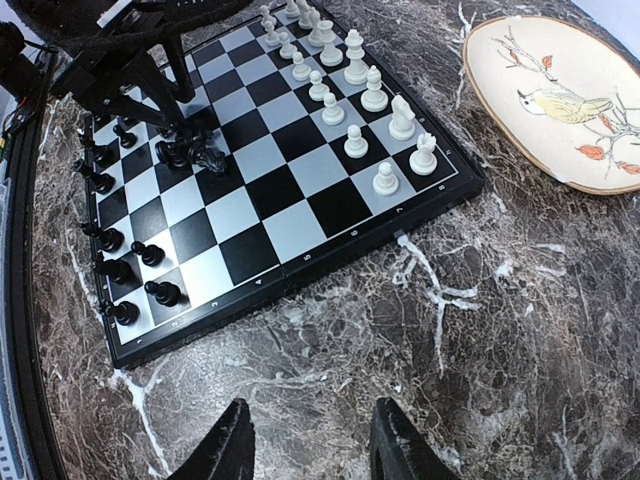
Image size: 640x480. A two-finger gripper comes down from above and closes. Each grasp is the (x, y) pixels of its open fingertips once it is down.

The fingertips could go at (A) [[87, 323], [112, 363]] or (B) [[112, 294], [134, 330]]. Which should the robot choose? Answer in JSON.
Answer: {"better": "B", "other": "misses"}

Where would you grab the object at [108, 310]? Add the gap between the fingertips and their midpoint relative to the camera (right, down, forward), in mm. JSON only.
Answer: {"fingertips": [[112, 297], [132, 329]], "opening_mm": 31, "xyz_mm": [-130, 50, 208]}

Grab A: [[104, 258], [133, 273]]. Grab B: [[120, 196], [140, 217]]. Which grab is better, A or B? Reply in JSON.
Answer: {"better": "A", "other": "misses"}

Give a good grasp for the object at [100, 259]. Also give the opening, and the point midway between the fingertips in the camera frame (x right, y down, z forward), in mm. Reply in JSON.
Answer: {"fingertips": [[110, 291], [123, 250]], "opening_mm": 32, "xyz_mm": [-140, 22, 220]}

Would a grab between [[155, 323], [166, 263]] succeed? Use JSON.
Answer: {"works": true}

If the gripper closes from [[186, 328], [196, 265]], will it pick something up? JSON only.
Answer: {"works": false, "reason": "misses"}

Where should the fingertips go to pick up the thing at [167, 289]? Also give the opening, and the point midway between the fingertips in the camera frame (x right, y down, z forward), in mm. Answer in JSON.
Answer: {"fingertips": [[156, 319], [174, 268]], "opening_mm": 36, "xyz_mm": [-96, 35, 210]}

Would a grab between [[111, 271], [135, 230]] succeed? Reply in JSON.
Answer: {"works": false, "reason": "misses"}

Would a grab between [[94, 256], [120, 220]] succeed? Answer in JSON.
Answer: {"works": true}

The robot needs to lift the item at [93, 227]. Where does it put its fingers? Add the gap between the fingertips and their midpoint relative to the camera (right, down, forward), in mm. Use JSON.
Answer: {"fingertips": [[85, 245], [130, 231]], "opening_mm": 48, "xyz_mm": [-155, -2, 230]}

